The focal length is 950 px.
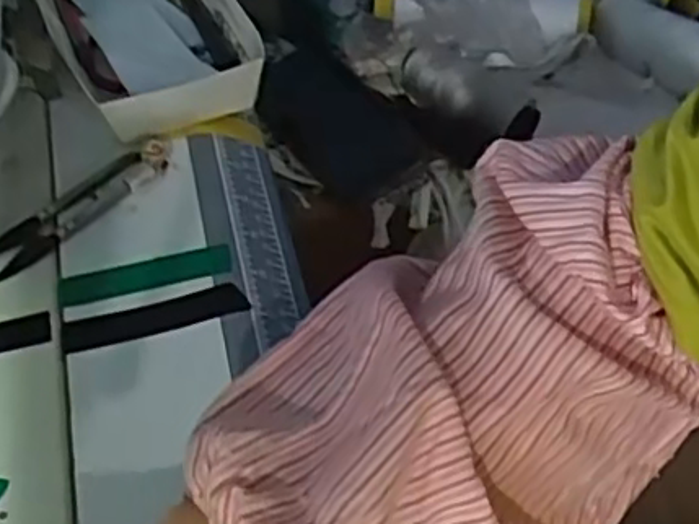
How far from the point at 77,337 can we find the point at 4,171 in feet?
0.421

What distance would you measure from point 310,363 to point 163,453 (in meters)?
0.073

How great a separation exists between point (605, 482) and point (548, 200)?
0.371 feet

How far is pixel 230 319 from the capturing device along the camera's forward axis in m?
0.419

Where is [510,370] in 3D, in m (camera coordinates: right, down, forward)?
(0.055, 0.037, 0.322)

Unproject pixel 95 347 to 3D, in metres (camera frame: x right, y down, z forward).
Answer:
(-0.109, 0.037, 0.412)

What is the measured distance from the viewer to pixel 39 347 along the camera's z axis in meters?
0.417

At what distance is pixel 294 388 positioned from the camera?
343 mm

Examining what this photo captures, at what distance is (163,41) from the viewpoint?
54.9 centimetres

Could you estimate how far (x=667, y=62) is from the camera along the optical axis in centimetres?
78.2

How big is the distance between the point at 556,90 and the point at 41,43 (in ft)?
1.388

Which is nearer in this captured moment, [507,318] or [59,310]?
[507,318]

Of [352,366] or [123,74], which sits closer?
[352,366]

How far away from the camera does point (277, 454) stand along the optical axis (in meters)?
0.307

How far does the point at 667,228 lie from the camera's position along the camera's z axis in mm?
311

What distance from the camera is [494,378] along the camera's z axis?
0.323 m

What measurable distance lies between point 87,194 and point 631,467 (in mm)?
286

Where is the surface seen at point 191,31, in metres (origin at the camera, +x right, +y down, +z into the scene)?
(-0.091, -0.133, 0.549)

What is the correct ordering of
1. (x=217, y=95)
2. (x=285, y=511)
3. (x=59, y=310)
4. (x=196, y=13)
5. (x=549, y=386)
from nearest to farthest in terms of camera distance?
(x=285, y=511) < (x=549, y=386) < (x=59, y=310) < (x=217, y=95) < (x=196, y=13)

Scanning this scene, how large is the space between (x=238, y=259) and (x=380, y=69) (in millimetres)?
410

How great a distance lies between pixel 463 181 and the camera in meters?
0.724

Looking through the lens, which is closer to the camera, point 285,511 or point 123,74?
point 285,511

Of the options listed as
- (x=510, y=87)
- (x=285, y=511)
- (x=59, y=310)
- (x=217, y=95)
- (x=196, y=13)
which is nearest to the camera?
(x=285, y=511)
